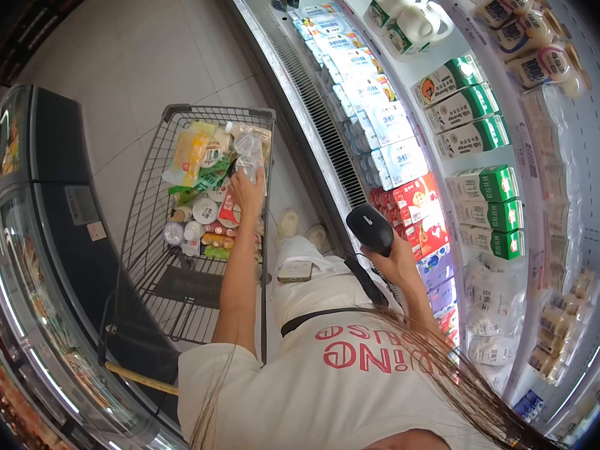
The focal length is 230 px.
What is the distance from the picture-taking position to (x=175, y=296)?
2.114 ft

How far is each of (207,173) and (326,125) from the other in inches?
19.89

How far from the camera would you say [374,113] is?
62.3cm

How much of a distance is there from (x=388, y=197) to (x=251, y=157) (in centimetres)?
45.1

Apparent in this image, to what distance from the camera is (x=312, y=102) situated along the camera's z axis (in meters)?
0.843

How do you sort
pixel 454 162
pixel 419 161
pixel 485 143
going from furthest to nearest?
pixel 419 161, pixel 454 162, pixel 485 143

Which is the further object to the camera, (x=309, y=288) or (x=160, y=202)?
(x=160, y=202)

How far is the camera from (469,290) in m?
0.589

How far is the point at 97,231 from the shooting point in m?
1.075

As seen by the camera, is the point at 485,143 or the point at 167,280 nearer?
the point at 485,143

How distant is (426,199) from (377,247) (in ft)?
1.394

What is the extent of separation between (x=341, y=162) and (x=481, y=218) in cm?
59.4

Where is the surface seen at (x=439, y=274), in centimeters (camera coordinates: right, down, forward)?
(50.9, 18.2, 72.0)

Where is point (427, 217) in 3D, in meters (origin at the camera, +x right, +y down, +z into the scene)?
(0.432, -0.026, 0.698)

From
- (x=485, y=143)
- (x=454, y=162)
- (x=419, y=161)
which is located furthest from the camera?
(x=419, y=161)

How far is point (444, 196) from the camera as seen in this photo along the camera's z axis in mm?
591

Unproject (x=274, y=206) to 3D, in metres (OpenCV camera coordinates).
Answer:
(-0.155, -0.111, 1.378)

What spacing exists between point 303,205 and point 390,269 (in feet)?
3.343

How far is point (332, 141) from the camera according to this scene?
2.935ft

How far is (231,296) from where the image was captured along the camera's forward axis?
1.306ft

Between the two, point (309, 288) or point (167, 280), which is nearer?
point (309, 288)

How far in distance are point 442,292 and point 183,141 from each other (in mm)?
1092

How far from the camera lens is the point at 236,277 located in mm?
422
